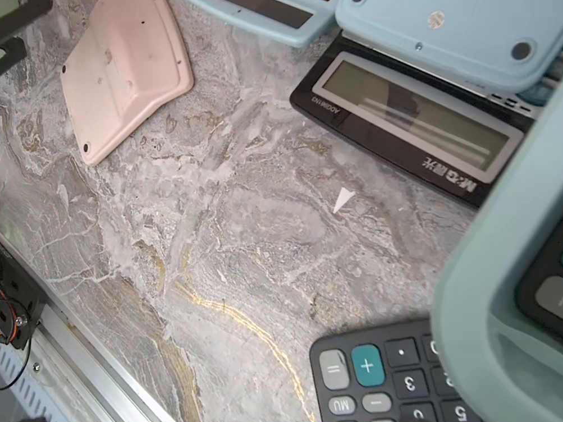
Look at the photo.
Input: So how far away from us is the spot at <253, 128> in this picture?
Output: 310 mm
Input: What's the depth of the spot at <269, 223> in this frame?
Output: 297 mm
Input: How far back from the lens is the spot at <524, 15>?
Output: 214 mm
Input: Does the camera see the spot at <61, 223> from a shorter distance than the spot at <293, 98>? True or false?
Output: False
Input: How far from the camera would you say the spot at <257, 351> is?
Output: 292 mm
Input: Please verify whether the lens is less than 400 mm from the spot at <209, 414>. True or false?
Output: True
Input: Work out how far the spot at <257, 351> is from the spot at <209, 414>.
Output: 68 mm
